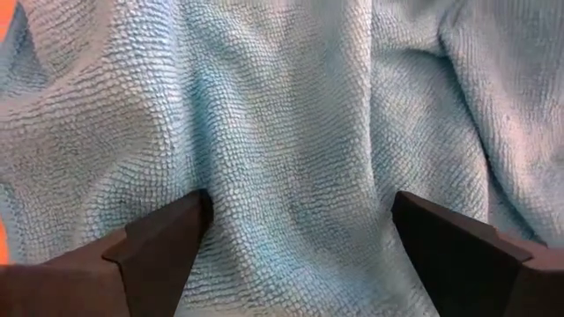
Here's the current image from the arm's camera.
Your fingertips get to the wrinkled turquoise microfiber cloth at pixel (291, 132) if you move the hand 7 millimetres left, 26 millimetres up and 12 millimetres forward.
